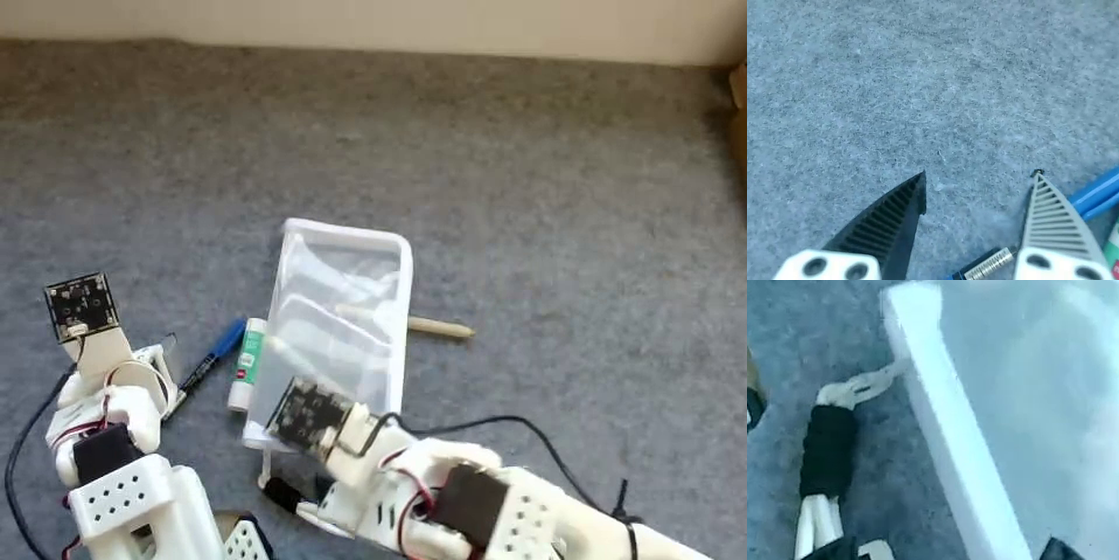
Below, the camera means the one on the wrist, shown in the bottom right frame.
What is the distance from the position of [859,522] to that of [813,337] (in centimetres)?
6.9

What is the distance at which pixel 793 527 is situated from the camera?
17.9cm

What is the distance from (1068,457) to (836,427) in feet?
0.252

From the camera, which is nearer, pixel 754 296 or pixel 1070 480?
pixel 1070 480

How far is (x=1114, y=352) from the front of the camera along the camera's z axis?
0.580ft

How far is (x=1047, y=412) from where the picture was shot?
0.557ft

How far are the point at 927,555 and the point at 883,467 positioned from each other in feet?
0.111

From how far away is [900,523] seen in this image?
181 millimetres

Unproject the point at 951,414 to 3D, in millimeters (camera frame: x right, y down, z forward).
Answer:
(5, -2, 151)

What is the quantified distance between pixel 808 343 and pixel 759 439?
0.128 ft

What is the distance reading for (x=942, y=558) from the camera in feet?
0.590

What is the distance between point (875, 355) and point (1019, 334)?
0.052 metres

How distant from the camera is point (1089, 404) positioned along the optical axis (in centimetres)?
17.2

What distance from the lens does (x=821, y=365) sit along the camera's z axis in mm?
190

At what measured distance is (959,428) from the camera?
15.0 centimetres

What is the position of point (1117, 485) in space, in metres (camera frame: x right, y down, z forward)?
(0.057, 0.021, 0.168)

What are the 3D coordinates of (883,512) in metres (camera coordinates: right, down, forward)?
(-0.017, 0.032, 0.181)

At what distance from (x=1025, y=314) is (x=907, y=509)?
0.075 metres

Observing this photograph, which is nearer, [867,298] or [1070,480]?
[1070,480]

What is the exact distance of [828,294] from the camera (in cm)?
19.5
